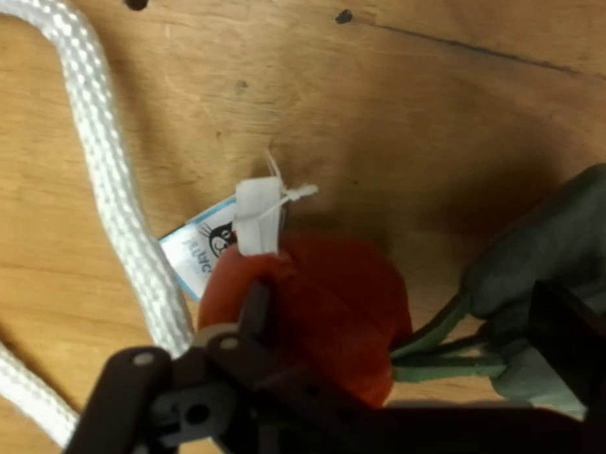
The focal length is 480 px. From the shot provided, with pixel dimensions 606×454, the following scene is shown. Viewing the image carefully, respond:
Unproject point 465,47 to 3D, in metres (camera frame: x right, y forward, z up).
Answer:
(0.064, 0.188, 0.071)

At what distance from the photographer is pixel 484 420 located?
91 millimetres

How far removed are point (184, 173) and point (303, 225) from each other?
53 mm

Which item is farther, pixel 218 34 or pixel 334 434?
pixel 218 34

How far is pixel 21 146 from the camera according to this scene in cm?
19.0

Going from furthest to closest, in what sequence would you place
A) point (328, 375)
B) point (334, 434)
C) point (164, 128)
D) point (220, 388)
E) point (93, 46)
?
point (164, 128), point (93, 46), point (328, 375), point (220, 388), point (334, 434)

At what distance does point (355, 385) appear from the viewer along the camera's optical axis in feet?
0.472

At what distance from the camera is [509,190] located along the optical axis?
20.3cm

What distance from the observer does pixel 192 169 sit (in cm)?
19.6

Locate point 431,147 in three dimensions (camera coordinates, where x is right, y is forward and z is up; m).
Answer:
(0.053, 0.197, 0.033)

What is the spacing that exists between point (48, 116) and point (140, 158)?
0.122 feet

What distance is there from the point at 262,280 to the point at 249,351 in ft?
0.142

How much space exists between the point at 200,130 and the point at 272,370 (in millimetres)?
119

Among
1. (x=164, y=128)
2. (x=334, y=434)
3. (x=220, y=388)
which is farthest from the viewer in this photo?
(x=164, y=128)

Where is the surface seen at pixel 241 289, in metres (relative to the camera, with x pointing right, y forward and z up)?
(-0.020, 0.158, -0.021)

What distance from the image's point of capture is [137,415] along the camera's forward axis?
0.299 ft

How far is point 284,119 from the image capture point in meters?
0.192

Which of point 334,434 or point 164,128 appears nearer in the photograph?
point 334,434

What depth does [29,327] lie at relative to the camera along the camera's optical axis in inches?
8.21

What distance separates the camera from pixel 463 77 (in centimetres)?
19.1

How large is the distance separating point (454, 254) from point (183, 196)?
0.119 metres

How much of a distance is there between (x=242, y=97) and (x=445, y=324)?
0.115m

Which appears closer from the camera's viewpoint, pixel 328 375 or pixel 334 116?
pixel 328 375
